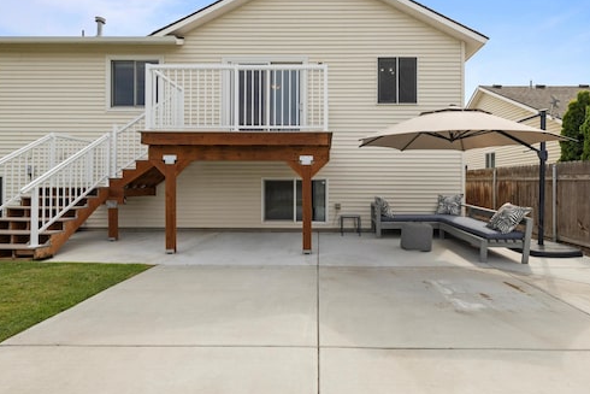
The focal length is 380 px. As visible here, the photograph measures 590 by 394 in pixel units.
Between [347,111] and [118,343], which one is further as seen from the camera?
[347,111]

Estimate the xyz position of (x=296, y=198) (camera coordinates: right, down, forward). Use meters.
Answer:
(0.07, 0.03, 10.11)

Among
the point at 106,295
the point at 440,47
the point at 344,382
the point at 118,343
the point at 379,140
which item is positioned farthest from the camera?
the point at 440,47

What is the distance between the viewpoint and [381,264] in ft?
20.4

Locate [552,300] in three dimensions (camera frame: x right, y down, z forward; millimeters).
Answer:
(3000, 1206, 4280)

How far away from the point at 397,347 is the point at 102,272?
4.47m

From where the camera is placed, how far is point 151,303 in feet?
14.3

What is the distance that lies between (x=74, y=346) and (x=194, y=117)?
7570mm

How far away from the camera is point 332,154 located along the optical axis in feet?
32.3

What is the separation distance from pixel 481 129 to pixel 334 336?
3.55 metres

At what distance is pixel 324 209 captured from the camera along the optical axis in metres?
9.94

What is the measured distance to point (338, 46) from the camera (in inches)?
386

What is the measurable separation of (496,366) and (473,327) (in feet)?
2.62

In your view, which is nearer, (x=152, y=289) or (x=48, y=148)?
(x=152, y=289)

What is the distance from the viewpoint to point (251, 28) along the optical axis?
10.00 metres

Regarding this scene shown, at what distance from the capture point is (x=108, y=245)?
8.21 m

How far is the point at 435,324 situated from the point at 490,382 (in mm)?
1064

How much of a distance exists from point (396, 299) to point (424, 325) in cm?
82

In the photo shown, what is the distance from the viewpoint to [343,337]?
3.31 metres

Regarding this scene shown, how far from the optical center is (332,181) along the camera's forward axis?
9.86 metres

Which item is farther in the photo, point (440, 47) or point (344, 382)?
point (440, 47)

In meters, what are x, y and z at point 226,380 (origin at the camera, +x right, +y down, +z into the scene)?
(-0.45, 1.24, 2.63)

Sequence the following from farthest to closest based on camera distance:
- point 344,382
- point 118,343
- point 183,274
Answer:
point 183,274
point 118,343
point 344,382
